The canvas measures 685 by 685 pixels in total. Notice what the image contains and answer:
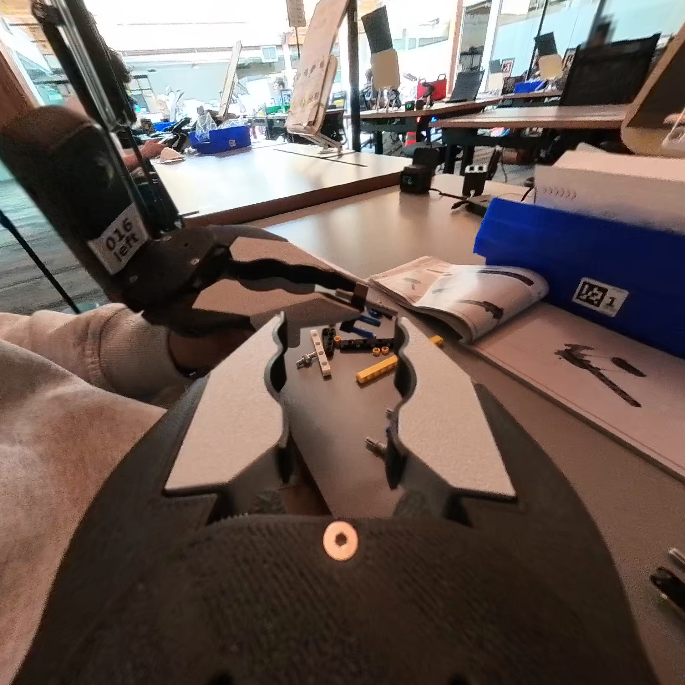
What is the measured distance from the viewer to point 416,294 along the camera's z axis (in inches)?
14.22

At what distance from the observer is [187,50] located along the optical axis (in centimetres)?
417.2

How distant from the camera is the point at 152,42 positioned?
398.6cm

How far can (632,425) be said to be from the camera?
21.3 centimetres

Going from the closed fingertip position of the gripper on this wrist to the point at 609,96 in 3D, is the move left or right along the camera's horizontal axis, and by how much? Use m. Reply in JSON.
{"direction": "right", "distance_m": 1.762}

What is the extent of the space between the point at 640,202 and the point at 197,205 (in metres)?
0.795

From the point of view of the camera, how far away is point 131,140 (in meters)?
0.735

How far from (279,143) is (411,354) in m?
2.040

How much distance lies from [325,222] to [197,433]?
0.629 metres

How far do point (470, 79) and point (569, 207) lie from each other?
3.412 m

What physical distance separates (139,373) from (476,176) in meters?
0.752

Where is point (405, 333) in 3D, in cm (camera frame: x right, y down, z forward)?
(2.6, -0.4, 11.8)

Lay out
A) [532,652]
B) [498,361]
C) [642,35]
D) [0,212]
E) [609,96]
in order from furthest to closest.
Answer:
[642,35] → [609,96] → [0,212] → [498,361] → [532,652]

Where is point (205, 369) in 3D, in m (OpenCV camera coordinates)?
(-0.126, 0.025, 0.265)

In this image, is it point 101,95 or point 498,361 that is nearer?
point 498,361

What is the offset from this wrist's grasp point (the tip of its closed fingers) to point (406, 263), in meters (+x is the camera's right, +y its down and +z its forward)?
(0.099, -0.109, 0.294)

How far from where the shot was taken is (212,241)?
0.201 m

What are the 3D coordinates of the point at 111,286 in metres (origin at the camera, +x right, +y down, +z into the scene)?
(-0.157, -0.038, 0.195)

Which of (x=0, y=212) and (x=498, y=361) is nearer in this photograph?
(x=498, y=361)

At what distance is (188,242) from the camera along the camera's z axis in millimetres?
203

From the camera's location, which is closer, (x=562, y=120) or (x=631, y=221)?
(x=631, y=221)

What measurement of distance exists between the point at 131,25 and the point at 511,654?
20.937 feet

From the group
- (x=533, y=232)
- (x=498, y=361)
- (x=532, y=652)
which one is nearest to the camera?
(x=532, y=652)

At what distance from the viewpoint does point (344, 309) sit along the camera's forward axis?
170 mm

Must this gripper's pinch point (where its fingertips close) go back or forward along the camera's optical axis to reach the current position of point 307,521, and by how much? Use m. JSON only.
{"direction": "back", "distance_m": 0.100}

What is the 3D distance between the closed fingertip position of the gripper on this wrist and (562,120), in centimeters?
200.9

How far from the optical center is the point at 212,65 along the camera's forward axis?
435.3 cm
